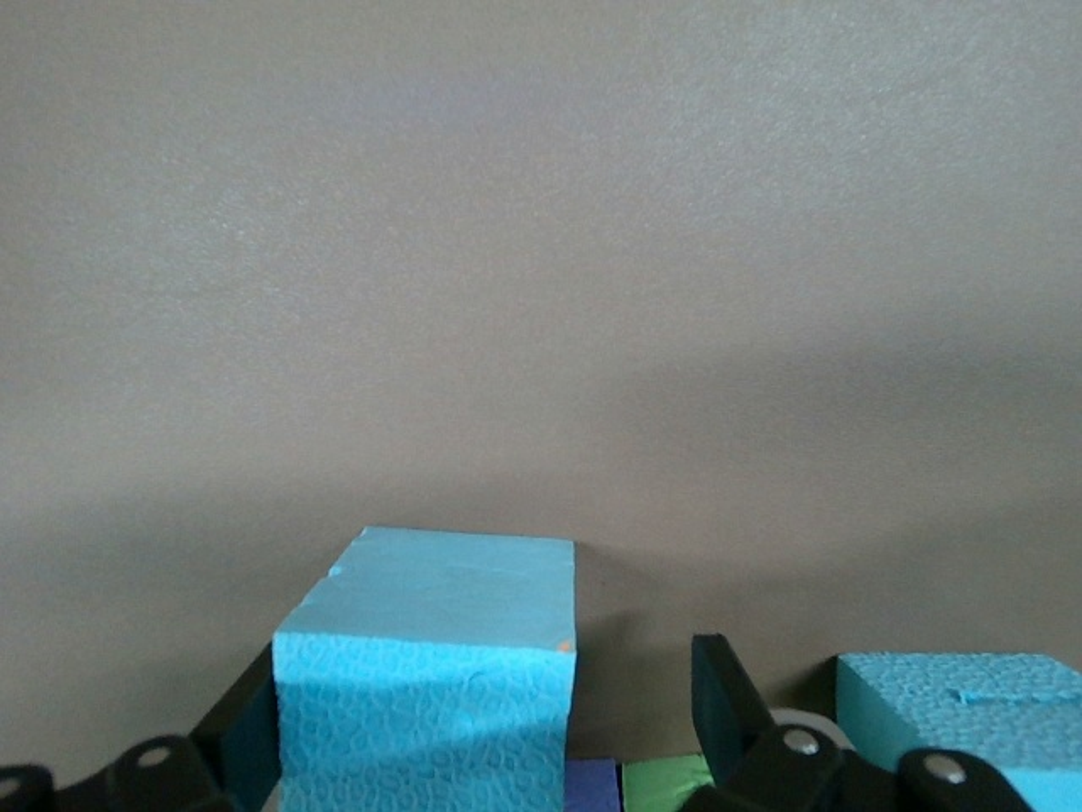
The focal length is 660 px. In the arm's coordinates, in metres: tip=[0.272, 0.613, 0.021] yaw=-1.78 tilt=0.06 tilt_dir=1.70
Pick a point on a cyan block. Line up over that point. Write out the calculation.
Cyan block: pixel (433, 677)
Spot straight below the gripper: (501, 646)
Error right in the picture ≈ -0.008 m
Error up in the picture ≈ 0.015 m (measured in the arm's xy plane; from this camera angle, the point appears below the landing spot)
Picture right, in the arm's axes = (cos(yaw), sin(yaw)) = (cos(-1.78), sin(-1.78)) = (-0.208, -0.978)
Picture up, in the arm's axes = (-sin(yaw), cos(yaw)) = (0.978, -0.208)
Move = error right × picture right + error up × picture up = -0.008 × (-0.208, -0.978) + 0.015 × (0.978, -0.208) = (0.016, 0.005) m
New position = tip + move = (0.272, 0.613) + (0.016, 0.005) = (0.288, 0.618) m
Length of the move = √(0.016² + 0.005²) = 0.017 m
Already lined up (within 0.02 m)? 0.017 < 0.02, so yes
